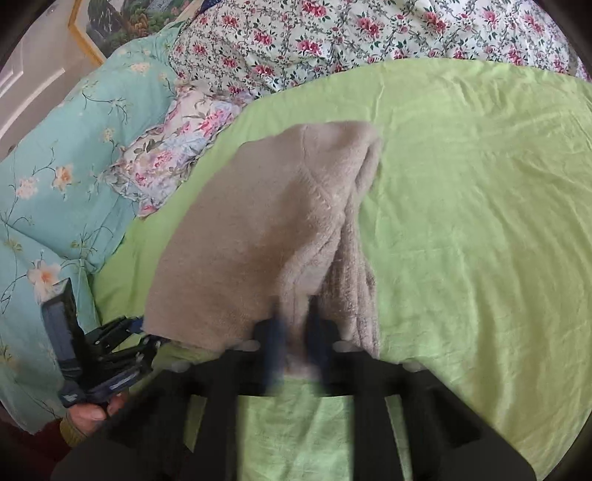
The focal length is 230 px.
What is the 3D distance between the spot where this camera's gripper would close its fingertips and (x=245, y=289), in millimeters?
51

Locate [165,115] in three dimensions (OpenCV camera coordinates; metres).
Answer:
(-0.405, -0.410, 0.547)

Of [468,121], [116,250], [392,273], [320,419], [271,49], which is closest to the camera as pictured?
[320,419]

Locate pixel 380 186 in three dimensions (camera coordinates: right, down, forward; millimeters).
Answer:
(89, -61, 219)

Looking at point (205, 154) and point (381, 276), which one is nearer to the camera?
point (381, 276)

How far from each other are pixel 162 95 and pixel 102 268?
54.6 cm

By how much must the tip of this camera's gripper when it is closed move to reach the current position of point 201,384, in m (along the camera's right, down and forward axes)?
(-0.033, 0.012, -0.065)

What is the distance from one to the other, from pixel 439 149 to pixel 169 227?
48.7cm

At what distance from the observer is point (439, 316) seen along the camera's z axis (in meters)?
0.132

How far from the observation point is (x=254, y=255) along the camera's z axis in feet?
0.572

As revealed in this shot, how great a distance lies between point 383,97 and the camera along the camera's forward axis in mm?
294

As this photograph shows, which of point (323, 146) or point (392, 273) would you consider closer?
point (392, 273)

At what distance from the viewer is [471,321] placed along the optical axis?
0.388 ft

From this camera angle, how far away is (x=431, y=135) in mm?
225

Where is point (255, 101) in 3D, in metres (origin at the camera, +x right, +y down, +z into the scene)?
(-0.103, -0.392, 0.523)

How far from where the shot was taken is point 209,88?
55.6cm

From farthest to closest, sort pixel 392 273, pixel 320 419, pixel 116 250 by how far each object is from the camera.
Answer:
pixel 116 250
pixel 392 273
pixel 320 419

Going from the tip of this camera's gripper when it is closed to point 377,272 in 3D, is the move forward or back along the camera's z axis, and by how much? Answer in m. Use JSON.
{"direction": "forward", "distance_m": 0.046}

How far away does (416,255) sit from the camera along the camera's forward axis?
0.545 ft

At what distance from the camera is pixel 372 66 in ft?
1.143

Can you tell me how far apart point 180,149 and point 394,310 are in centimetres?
60.8

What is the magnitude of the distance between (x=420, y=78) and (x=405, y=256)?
1.125 ft

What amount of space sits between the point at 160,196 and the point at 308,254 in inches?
21.70

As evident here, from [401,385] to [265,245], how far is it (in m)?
0.136

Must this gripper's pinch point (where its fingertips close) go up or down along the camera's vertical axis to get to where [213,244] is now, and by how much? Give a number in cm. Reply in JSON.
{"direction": "up", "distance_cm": 3.8}

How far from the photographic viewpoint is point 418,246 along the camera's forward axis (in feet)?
0.555

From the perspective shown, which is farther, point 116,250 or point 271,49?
point 116,250
